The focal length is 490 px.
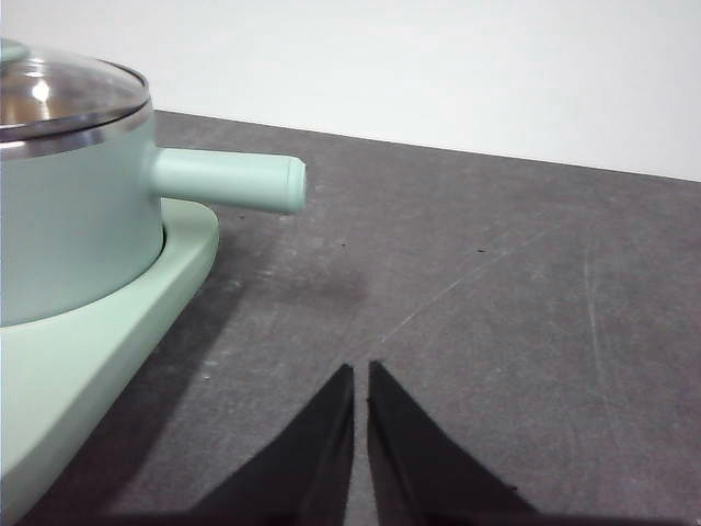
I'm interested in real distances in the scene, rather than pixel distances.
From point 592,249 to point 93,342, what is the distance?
440mm

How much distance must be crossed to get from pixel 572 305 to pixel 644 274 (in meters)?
0.107

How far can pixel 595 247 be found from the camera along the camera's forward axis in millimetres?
494

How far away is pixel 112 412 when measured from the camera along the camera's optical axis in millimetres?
266

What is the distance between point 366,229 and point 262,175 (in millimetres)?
225

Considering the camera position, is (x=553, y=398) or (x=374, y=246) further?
(x=374, y=246)

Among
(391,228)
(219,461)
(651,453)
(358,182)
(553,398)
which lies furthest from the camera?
(358,182)

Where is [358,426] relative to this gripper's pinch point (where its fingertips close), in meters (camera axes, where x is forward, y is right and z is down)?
(0.153, -0.001, 0.063)

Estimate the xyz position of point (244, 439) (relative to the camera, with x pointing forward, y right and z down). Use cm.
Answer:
(26.0, -6.0, 9.4)

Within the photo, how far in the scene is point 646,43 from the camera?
0.625 meters

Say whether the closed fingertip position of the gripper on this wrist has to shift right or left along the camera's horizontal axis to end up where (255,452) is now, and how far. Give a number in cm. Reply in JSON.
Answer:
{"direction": "left", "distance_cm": 5.4}

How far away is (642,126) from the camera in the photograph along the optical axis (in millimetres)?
675

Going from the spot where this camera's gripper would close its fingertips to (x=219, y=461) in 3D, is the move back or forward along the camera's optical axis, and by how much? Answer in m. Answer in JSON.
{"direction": "forward", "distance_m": 0.124}

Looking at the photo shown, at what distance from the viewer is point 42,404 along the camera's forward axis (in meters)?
0.197

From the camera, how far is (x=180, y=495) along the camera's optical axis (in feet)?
0.756

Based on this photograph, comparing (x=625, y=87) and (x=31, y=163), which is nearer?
(x=31, y=163)

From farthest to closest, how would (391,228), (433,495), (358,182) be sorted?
(358,182) → (391,228) → (433,495)

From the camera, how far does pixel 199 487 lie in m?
0.235

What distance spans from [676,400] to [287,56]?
613 millimetres

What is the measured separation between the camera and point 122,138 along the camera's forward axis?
0.237 meters

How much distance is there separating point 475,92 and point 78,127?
0.574 metres

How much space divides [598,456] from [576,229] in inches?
11.98

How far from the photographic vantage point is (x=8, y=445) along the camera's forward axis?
0.180 m

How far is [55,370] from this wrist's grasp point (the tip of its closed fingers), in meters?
0.160

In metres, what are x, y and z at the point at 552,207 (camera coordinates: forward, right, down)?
(0.570, 0.222, -0.062)

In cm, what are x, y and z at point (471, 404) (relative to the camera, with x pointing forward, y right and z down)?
(29.7, 6.7, 8.6)

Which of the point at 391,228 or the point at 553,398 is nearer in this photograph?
the point at 553,398
